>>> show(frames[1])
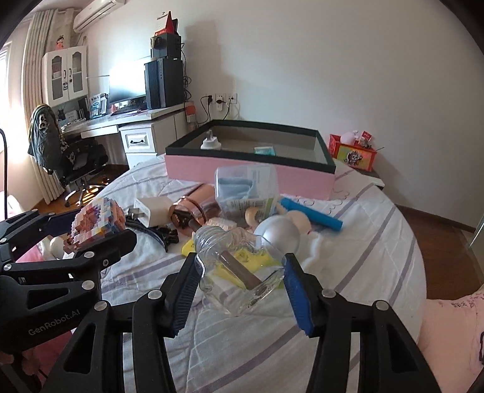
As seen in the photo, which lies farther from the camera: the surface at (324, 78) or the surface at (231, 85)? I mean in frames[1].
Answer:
The surface at (231, 85)
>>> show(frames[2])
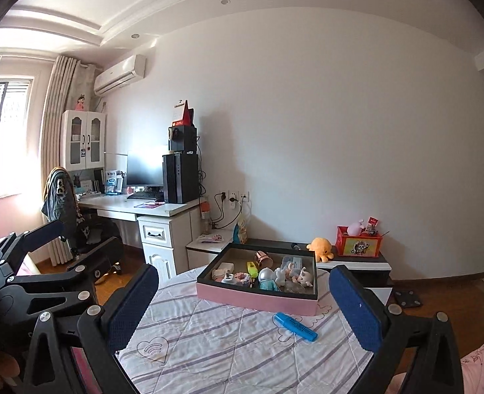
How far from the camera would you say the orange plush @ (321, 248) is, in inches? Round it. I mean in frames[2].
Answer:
49 in
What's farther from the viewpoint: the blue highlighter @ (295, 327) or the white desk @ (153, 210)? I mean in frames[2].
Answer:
The white desk
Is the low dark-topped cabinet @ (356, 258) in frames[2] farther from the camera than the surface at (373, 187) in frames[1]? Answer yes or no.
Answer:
Yes
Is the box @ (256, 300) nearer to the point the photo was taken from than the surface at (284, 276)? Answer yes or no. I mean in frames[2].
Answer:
Yes
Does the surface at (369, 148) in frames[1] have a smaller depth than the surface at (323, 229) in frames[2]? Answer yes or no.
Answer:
Yes
